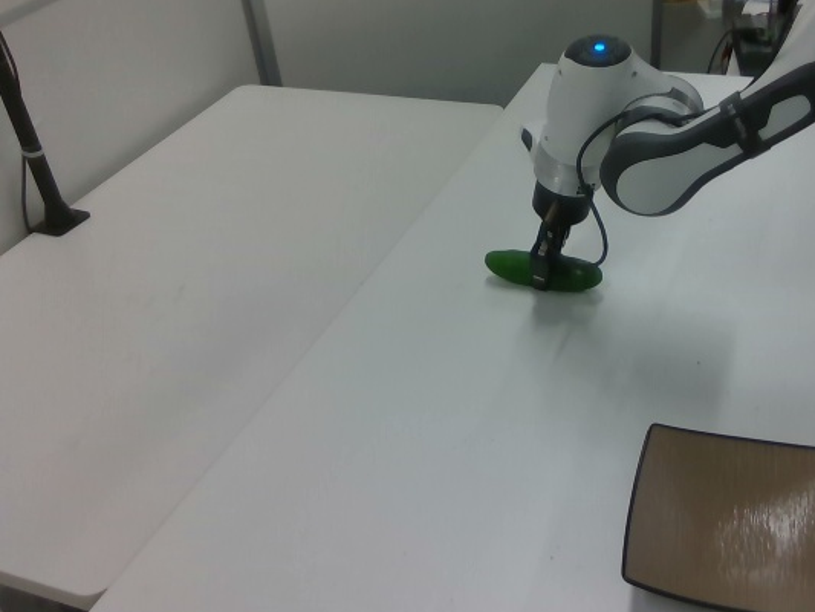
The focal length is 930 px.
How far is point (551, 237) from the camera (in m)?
1.179
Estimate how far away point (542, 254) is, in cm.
116.9
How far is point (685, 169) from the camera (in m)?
0.964
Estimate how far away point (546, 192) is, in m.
1.140
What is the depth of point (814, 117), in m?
0.917
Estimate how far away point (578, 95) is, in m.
1.020
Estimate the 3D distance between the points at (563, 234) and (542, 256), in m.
0.049
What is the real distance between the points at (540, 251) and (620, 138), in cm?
21.4
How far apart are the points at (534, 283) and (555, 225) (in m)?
0.114
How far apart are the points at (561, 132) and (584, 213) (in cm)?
13.6
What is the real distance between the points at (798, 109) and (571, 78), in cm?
24.4
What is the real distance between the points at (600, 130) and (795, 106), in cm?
22.4
